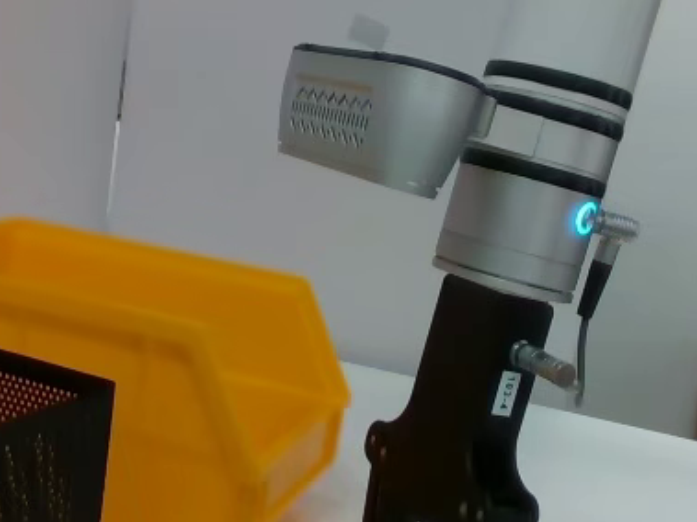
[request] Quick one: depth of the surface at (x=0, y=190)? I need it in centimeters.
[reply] I'd estimate 77.1 centimeters.
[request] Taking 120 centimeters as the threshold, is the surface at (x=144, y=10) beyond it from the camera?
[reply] Nope
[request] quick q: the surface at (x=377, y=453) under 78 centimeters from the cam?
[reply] Yep
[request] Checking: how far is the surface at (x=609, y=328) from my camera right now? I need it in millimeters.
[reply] 2745 millimeters from the camera.
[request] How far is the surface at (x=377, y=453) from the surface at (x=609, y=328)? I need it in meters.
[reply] approx 2.380 meters
